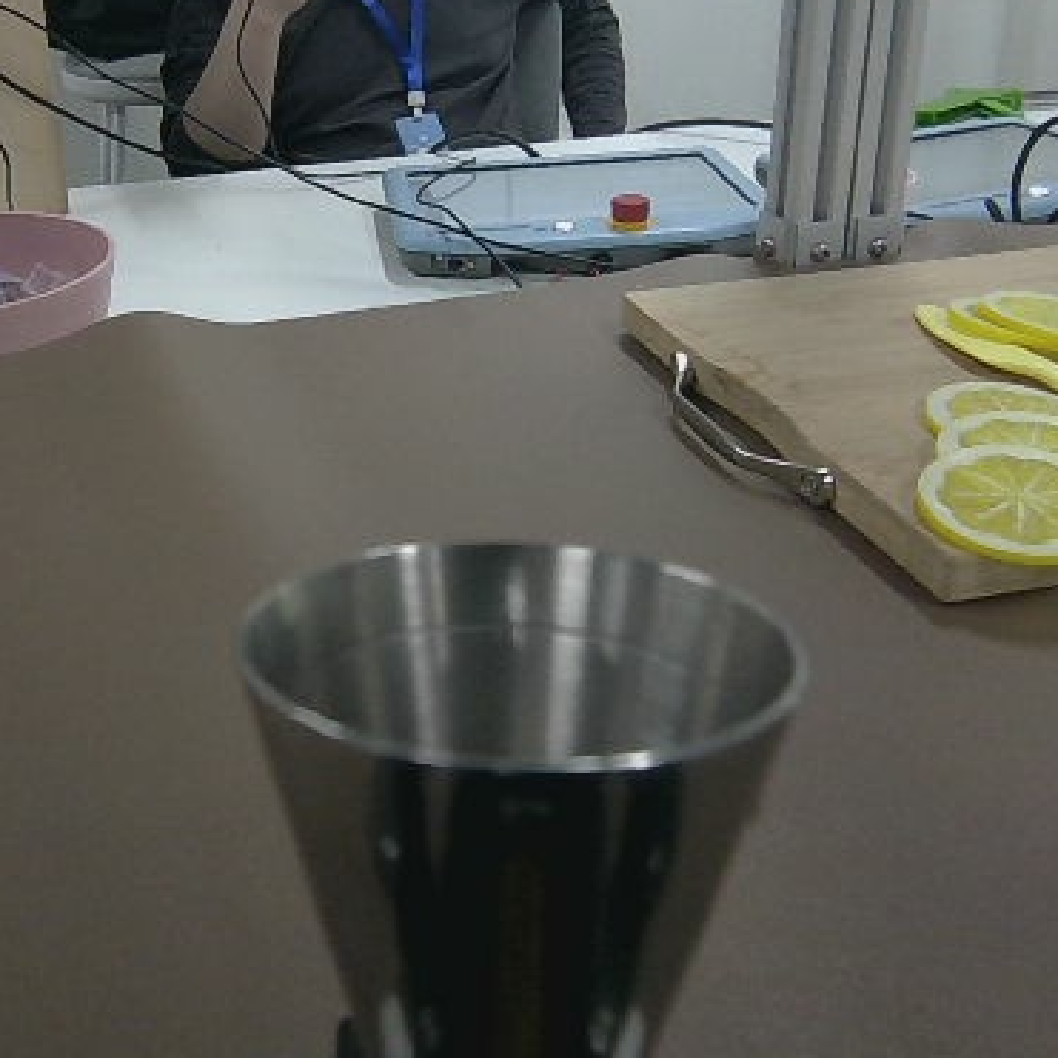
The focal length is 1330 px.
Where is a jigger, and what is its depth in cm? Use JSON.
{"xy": [520, 737], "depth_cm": 21.1}
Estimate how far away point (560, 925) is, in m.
0.17
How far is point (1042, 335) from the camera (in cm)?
51.2
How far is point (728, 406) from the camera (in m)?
0.51
